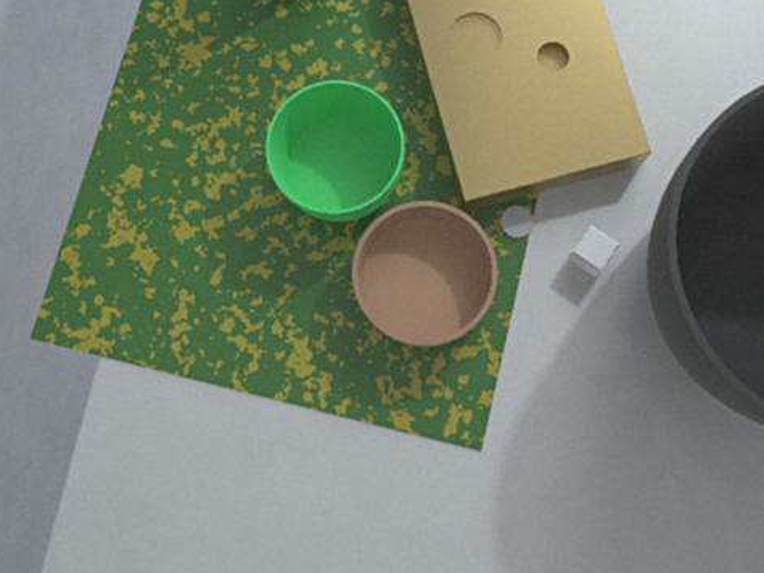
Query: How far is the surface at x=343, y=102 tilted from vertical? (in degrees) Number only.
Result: 8
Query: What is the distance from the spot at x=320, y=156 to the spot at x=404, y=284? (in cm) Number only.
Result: 10
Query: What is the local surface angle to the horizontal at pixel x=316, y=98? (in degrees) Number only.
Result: 85
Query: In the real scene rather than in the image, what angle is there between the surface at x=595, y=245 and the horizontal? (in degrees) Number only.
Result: 0
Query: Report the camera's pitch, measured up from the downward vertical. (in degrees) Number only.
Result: 9
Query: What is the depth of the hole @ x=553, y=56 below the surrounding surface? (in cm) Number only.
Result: 1
